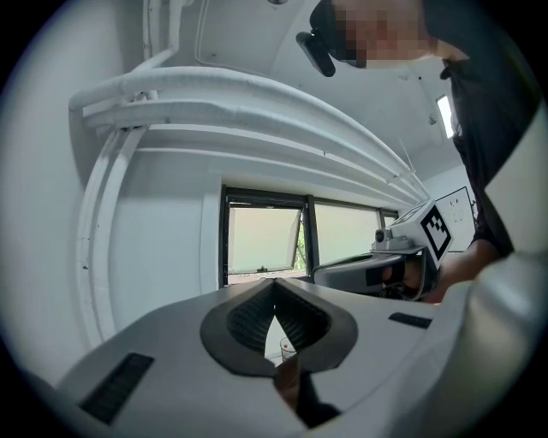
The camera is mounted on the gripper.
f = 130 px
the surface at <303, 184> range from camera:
113.6 cm
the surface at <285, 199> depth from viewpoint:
131.7 cm
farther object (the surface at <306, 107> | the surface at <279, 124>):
The surface at <279, 124>
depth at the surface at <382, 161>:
107.2 cm
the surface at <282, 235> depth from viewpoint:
145.9 cm
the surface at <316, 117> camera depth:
65.9 cm
